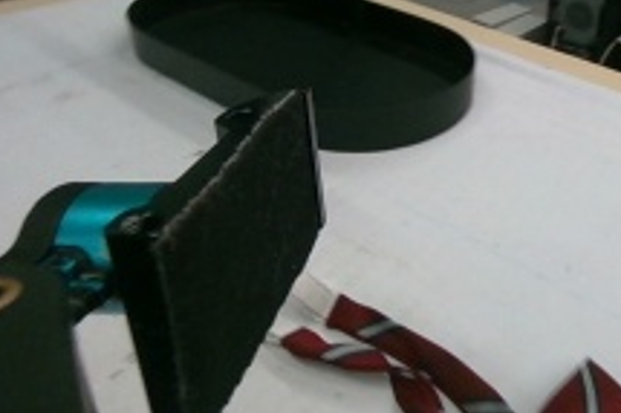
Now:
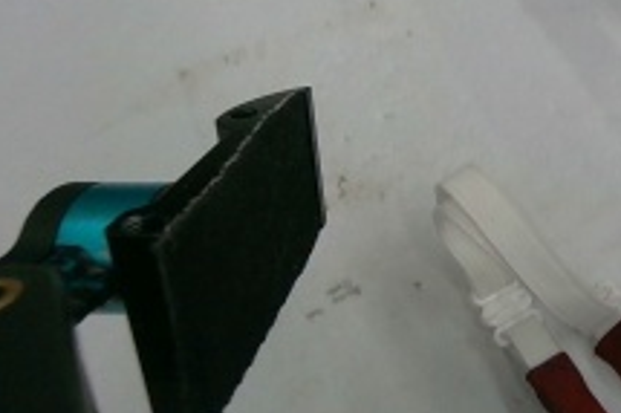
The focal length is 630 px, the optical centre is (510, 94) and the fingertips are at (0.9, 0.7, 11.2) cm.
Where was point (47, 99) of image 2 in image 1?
out of view
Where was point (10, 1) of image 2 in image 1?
out of view
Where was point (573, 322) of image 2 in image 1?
[315, 307]
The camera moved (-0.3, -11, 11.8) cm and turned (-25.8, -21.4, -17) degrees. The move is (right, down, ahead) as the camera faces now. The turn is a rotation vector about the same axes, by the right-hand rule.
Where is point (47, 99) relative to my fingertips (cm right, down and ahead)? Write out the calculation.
Same point in image 1: out of view, so can't triangulate
Depth ≈ 21.0 cm
Right of the camera ≈ -15.6 cm
Down from the camera ≈ 0.2 cm
Offset = (right, down, depth) − fingertips = (-15.6, 0.2, 21.0) − (0.9, 0.7, 11.2) = (-16.5, -0.5, 9.8) cm
Between the fingers? no
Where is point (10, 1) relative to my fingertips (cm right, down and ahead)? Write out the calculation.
Same point in image 1: out of view, so can't triangulate
Depth ≈ 23.4 cm
Right of the camera ≈ -18.8 cm
Down from the camera ≈ -3.5 cm
Offset = (right, down, depth) − fingertips = (-18.8, -3.5, 23.4) − (0.9, 0.7, 11.2) = (-19.7, -4.2, 12.2) cm
Between the fingers? no
